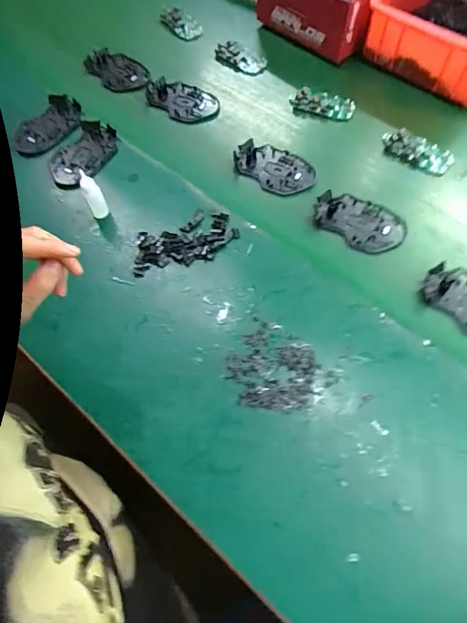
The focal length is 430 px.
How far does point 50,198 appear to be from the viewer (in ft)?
1.98

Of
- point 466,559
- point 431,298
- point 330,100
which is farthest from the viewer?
point 330,100

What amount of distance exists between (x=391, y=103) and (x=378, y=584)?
0.68 m

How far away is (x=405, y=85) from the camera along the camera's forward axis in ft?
2.26

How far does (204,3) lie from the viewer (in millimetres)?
838

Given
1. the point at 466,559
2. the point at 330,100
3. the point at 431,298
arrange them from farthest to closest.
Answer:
the point at 330,100 → the point at 431,298 → the point at 466,559

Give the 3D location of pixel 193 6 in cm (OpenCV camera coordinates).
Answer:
(-8.0, -60.7, 85.2)

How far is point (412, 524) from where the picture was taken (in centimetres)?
39.7

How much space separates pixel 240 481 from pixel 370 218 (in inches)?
14.27

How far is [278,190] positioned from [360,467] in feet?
1.20

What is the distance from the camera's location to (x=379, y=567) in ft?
1.24

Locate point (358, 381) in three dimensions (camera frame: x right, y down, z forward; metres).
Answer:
(0.133, 0.074, 0.456)

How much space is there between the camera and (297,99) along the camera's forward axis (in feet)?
2.18

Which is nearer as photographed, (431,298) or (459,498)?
(459,498)

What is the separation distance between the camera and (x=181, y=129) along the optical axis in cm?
66.8

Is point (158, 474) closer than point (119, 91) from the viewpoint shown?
Yes

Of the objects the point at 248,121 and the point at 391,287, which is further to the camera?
the point at 248,121

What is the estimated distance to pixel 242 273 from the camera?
523 mm

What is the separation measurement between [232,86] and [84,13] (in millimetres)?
394

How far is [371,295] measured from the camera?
1.661ft

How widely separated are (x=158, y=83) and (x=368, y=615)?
2.424 feet

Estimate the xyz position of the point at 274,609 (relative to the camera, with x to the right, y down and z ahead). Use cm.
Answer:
(3.5, 25.5, 36.7)

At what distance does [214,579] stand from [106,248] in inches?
18.53
